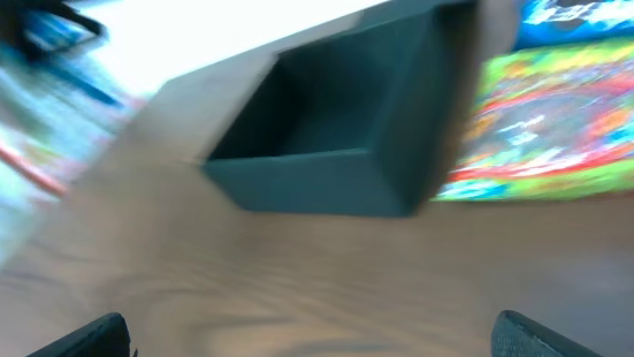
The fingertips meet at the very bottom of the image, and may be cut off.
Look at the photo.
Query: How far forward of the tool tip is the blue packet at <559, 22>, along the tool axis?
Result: Roughly 275 mm
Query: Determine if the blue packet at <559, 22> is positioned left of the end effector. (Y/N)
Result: N
